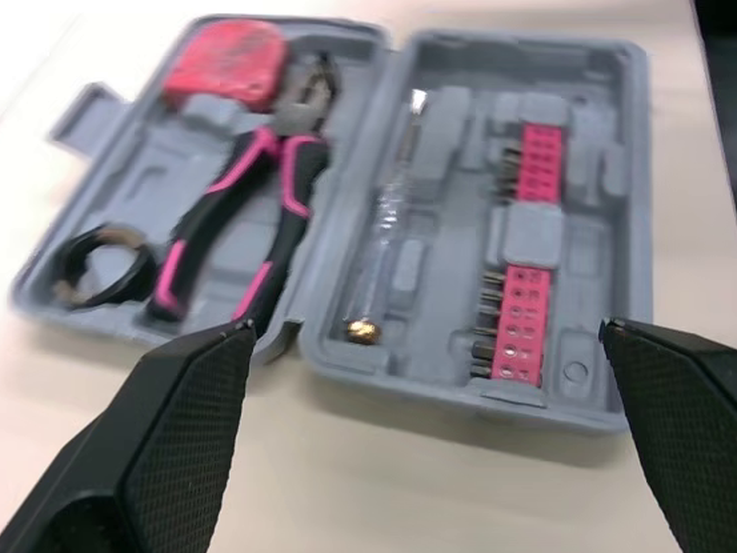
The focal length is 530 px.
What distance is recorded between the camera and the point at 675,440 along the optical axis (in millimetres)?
75

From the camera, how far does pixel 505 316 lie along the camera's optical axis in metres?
0.18

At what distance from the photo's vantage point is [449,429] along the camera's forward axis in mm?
176

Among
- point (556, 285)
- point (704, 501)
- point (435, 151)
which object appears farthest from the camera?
point (435, 151)

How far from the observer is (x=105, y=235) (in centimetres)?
23.8

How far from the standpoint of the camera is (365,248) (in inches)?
8.35

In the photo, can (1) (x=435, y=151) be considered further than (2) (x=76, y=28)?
No

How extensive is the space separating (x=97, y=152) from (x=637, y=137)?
246mm

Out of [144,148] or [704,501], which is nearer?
[704,501]

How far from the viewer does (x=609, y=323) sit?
9.9cm

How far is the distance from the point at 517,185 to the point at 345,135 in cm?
8.4

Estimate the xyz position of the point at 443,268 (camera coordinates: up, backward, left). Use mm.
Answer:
(3, -204, -29)

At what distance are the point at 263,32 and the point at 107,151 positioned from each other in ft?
0.34

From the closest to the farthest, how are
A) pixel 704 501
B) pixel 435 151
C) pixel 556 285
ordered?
pixel 704 501, pixel 556 285, pixel 435 151

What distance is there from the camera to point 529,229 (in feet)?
0.65

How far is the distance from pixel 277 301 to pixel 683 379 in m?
0.15

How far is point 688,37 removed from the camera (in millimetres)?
260

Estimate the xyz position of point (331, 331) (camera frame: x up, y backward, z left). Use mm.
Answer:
(-20, -193, 13)

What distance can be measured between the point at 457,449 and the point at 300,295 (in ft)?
0.26

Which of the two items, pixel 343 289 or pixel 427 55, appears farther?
pixel 427 55

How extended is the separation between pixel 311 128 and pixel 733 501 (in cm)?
22.3

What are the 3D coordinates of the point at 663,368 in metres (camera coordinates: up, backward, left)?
(-0.014, -0.078, -0.045)

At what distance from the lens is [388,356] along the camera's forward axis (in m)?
0.18
